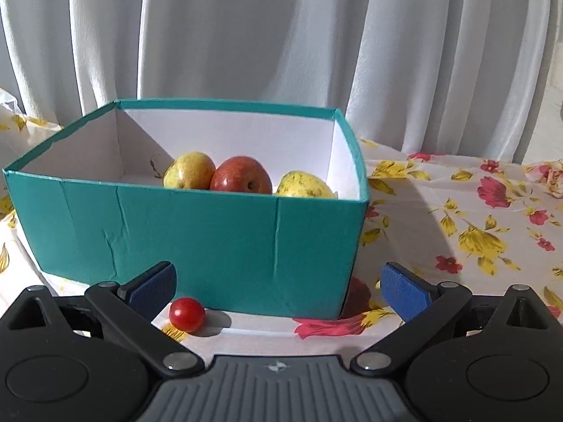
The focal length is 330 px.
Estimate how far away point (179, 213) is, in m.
0.199
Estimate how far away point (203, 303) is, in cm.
24.1
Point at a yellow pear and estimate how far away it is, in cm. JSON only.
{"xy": [298, 183], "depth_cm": 31.5}
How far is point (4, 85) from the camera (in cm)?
45.1
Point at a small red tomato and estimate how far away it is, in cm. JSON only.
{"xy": [185, 314], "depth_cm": 21.9}
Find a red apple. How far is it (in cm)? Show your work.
Position in the image: (239, 173)
Opposite edges: (214, 172), (268, 176)
Size in pixels = sqrt((268 - 214)**2 + (176 - 172)**2) = 54 px
Real size ~ 5.6 cm
Distance from the camera = focal length * real size / size in pixels = 330 * 5.6 / 54 = 34.2 cm
